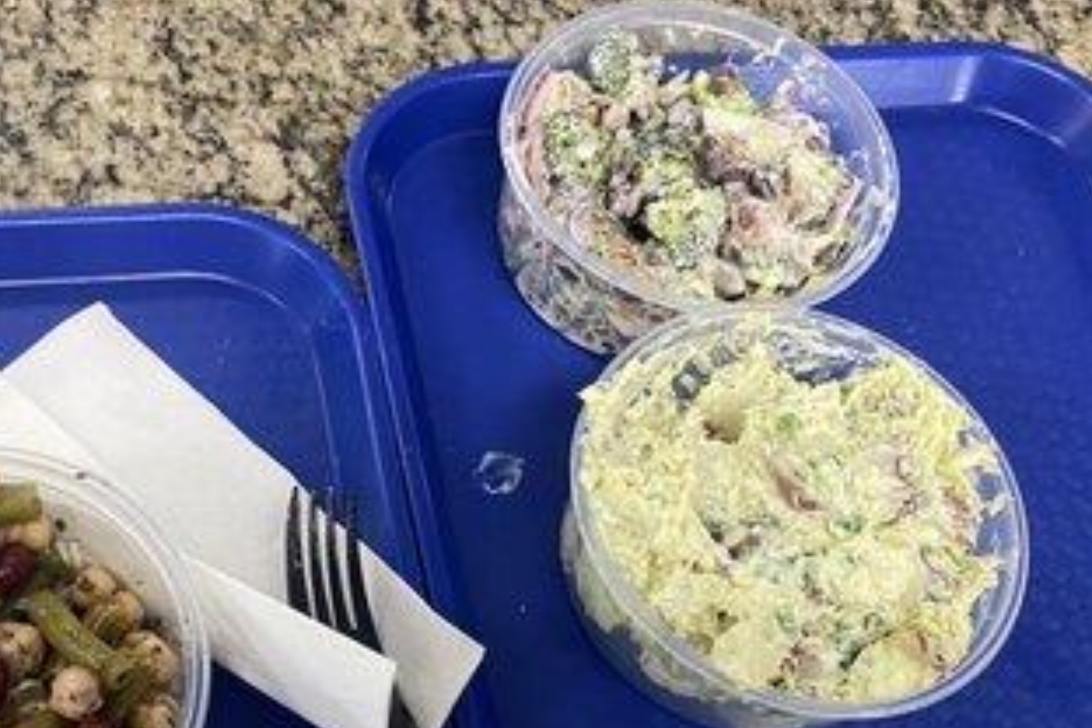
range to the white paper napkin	61 cm
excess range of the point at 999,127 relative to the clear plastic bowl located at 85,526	11 cm
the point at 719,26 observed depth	67 cm
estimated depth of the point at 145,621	58 cm
